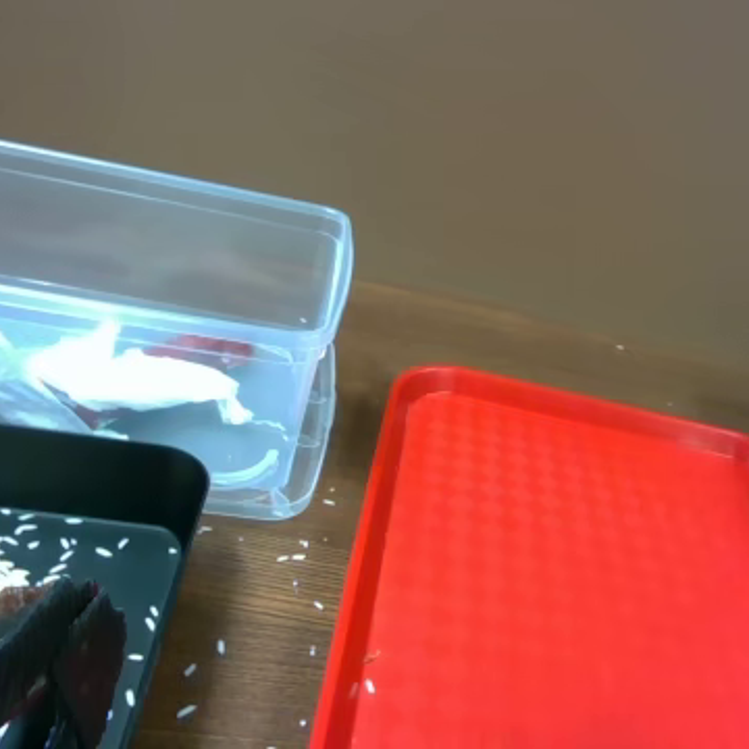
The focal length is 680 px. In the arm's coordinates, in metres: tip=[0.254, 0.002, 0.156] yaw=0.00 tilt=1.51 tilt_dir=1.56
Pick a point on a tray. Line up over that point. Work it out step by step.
Tray: pixel (423, 604)
Where the gripper would land: below the picture
Gap right in the picture ≈ 0.030 m
Gap up in the picture ≈ 0.152 m
Picture right, in the arm's axes = (cos(yaw), sin(yaw)) = (cos(0.00), sin(0.00)) = (1.000, 0.000)
Picture up, in the arm's axes = (-sin(yaw), cos(yaw)) = (0.000, 1.000)
Move = gap right * picture right + gap up * picture up = 0.030 * (1.000, 0.000) + 0.152 * (0.000, 1.000) = (0.030, 0.152) m
New position = tip + move = (0.254, 0.002) + (0.030, 0.152) = (0.284, 0.154) m
Distance to move = sqrt(0.030^2 + 0.152^2) = 0.155 m
Already lined up (within 0.02 m)? 0.155 >= 0.02, so no
